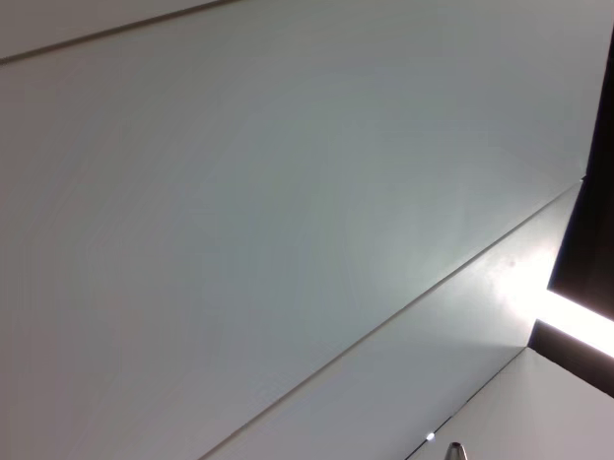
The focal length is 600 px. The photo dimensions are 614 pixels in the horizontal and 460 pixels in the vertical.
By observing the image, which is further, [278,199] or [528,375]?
[528,375]

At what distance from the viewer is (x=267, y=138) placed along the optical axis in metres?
0.459

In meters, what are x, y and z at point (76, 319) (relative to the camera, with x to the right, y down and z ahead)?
(-0.158, 0.061, 0.412)

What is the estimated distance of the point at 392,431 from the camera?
90.7 centimetres

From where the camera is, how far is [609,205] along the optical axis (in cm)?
272.2

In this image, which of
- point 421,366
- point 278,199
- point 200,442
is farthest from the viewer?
point 421,366

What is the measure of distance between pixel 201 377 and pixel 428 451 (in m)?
0.622

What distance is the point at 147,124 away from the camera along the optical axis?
385 mm

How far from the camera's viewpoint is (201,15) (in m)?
0.380

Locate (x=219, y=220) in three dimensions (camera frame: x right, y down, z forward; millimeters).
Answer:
(-68, -8, 462)

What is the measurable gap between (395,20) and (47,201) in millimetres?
312

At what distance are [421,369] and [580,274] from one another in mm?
2436

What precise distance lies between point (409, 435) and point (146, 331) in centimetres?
63.4

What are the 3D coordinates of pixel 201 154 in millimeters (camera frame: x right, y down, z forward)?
(-74, -54, 423)

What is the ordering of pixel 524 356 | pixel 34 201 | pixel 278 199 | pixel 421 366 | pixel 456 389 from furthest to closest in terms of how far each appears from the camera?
pixel 524 356, pixel 456 389, pixel 421 366, pixel 278 199, pixel 34 201

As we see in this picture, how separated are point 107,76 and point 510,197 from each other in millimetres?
605

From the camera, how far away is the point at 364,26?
480 millimetres

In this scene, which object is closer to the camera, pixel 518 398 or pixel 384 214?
pixel 384 214

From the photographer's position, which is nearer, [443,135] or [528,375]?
[443,135]

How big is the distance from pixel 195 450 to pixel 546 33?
58.4 centimetres

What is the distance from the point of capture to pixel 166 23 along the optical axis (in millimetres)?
367

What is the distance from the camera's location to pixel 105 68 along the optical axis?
35.2 centimetres

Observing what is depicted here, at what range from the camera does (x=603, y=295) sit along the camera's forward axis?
2.941 m
